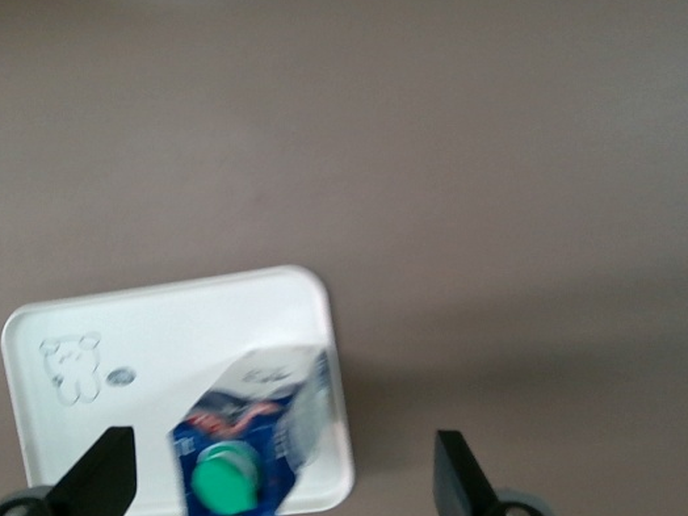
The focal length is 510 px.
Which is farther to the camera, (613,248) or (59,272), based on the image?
(59,272)

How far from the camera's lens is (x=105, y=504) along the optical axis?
0.13 m

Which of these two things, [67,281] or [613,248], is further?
[67,281]

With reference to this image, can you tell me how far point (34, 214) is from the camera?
1.498 feet

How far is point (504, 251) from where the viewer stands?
43.2cm

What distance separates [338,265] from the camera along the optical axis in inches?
17.39

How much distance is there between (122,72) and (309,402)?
33.2cm

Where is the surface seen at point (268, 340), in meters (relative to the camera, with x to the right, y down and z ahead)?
(-0.066, 0.072, 0.442)

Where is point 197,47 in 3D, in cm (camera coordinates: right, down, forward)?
(-12.9, -18.5, 44.0)

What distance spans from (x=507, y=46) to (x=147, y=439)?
0.47 meters

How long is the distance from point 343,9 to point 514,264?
0.852 ft

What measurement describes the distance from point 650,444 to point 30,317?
558 mm

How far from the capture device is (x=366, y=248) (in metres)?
0.44

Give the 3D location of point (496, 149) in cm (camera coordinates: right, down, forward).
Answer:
(12.7, -9.1, 42.8)

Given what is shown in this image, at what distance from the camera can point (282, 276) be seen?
0.44m

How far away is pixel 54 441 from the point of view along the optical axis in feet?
1.52

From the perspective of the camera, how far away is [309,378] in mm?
351

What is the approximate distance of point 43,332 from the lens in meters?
0.46

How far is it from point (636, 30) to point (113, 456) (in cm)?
47.4

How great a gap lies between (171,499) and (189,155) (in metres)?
0.32
